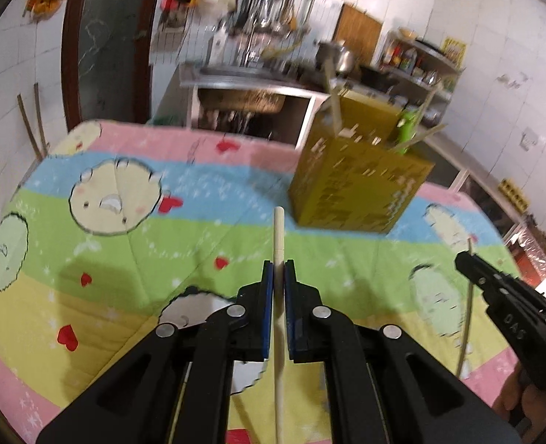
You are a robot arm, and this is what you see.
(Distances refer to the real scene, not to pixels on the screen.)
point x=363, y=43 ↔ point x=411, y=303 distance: 190 centimetres
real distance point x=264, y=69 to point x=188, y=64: 47 centimetres
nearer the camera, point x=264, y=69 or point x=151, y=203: Point x=151, y=203
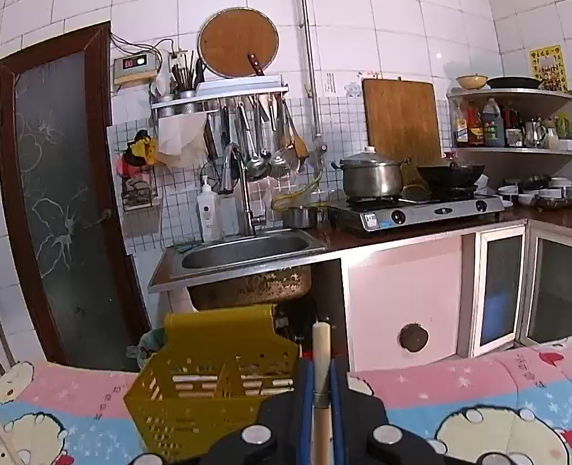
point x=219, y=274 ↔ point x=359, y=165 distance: 68 centimetres
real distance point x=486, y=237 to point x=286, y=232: 83 centimetres
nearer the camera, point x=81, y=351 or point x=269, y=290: Point x=269, y=290
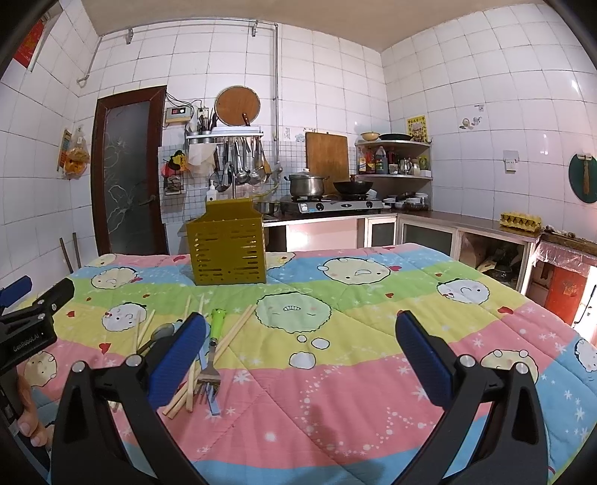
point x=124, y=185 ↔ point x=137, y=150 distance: 29 centimetres
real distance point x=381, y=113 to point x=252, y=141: 150 centimetres
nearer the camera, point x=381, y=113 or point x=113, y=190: Point x=113, y=190
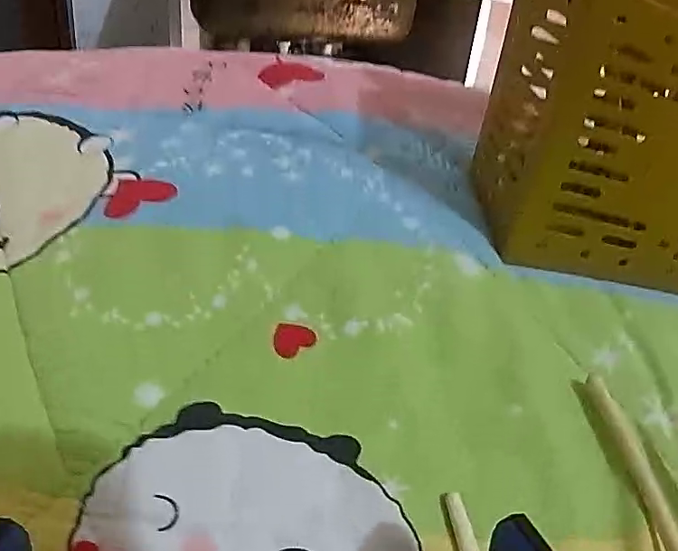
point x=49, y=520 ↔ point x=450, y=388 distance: 13 centimetres
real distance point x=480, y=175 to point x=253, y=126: 12 centimetres
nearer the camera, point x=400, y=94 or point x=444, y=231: Point x=444, y=231
